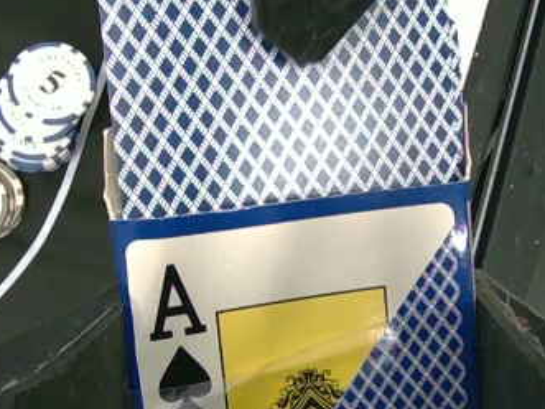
lens-to-surface at (167, 218) distance - 11.3 cm
lens-to-surface at (433, 399) distance - 12.0 cm
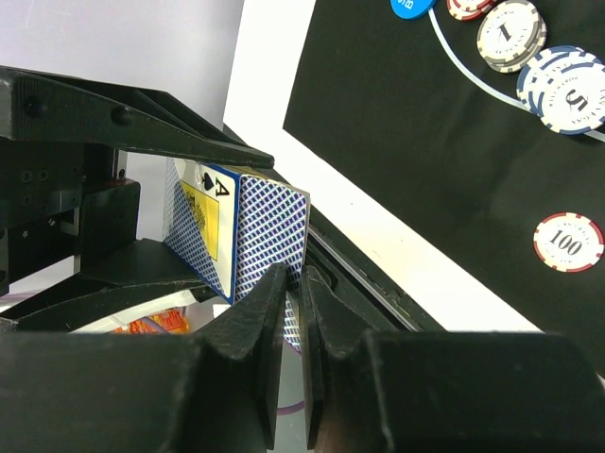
lens-to-surface at (346, 57) distance - 38.5 cm
lens-to-surface at (263, 338) distance - 7.9 cm
